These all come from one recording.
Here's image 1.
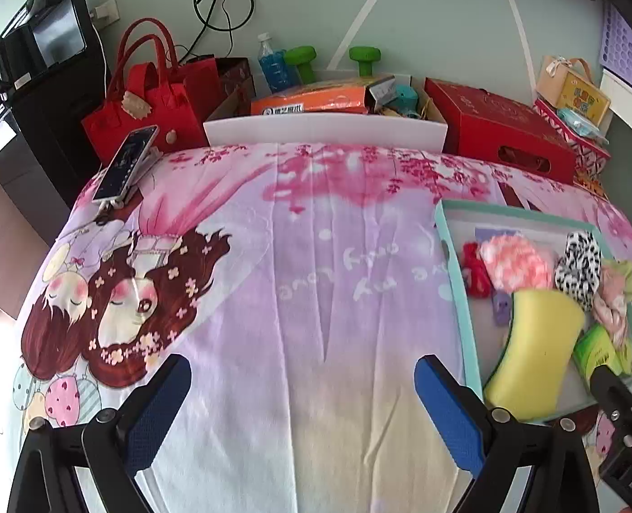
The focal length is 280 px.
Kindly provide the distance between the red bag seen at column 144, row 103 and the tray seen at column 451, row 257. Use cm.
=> About 56 centimeters.
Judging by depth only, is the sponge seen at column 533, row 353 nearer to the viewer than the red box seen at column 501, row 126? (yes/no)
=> yes
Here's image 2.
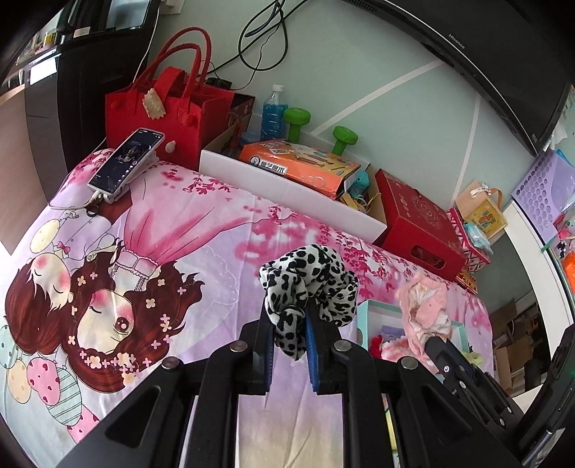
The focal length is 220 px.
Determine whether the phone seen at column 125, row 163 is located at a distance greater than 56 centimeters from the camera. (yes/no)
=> no
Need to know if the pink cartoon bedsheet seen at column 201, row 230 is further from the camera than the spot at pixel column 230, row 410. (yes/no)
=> yes
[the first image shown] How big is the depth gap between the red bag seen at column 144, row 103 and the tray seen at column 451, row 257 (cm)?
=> Estimated 15 centimeters.
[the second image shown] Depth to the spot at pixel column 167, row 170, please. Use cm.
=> The camera is 36 centimeters from the spot at pixel column 167, row 170.
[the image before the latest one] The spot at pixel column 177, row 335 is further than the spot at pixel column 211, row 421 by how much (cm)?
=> Around 5 centimeters deeper.
